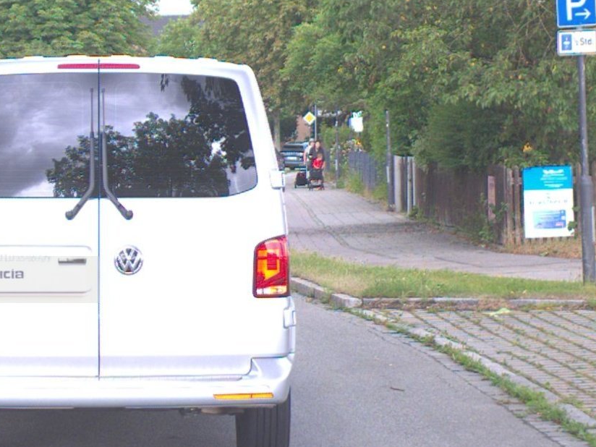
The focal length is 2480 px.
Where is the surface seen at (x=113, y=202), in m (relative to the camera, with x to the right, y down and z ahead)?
(-0.82, -0.09, 10.91)

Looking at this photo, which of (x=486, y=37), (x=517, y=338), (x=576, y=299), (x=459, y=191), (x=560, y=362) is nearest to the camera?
(x=560, y=362)

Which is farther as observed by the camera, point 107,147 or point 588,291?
point 588,291

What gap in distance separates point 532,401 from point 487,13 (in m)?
17.2

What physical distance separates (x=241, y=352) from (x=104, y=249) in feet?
2.49

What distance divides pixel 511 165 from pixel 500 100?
228 cm

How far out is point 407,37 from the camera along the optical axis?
3319 cm

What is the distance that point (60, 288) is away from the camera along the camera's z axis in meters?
10.9

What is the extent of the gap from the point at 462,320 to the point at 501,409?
6952mm

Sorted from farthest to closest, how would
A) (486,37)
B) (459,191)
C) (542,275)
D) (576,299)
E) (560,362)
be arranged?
1. (459,191)
2. (486,37)
3. (542,275)
4. (576,299)
5. (560,362)

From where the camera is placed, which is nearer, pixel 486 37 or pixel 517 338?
pixel 517 338

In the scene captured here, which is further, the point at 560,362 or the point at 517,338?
the point at 517,338

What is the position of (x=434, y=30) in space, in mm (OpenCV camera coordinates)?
(1752, -2470, 31942)

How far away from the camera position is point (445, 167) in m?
42.5

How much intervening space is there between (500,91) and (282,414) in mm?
19860

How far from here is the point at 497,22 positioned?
31.8 meters

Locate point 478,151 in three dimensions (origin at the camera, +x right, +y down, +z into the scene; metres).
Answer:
(2.60, -1.04, 35.94)

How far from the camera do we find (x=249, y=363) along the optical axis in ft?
36.2

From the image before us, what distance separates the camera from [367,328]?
69.2ft

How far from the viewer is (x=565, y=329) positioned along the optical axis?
20150mm

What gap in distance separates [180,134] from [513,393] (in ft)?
17.5

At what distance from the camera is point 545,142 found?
32.4 m

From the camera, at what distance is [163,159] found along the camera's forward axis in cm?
1094
